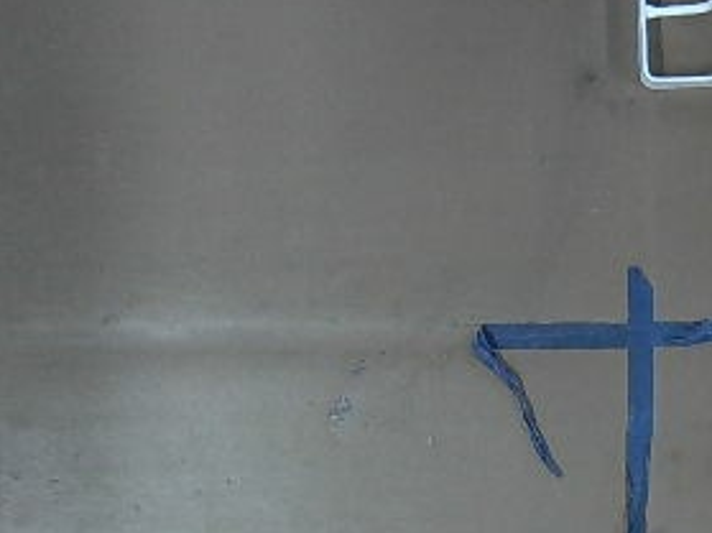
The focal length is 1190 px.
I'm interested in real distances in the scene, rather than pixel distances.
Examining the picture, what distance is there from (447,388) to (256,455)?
0.080 metres

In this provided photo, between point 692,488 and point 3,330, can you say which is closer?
point 692,488

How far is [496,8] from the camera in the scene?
463mm

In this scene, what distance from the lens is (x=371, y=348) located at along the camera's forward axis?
18.39 inches

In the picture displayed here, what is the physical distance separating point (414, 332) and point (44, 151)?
158mm

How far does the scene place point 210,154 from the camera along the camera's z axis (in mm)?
478

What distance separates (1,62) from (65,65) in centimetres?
2.4

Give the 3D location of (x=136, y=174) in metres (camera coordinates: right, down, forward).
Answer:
(-0.083, -0.034, 0.481)

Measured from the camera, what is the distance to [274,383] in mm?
472

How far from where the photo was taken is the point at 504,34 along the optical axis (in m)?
0.463

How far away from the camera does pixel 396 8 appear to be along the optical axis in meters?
0.469

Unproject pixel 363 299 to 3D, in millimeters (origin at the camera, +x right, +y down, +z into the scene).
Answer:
(3, 13, 468)

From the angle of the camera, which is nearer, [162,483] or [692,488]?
[692,488]

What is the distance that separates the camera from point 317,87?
472mm

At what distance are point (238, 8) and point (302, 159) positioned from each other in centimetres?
6.1

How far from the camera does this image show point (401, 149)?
18.40 inches

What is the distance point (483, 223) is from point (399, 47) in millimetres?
74

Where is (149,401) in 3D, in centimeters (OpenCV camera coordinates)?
(-8.0, 5.3, 47.9)

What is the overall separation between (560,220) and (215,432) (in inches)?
6.23

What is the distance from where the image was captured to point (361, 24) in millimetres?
471
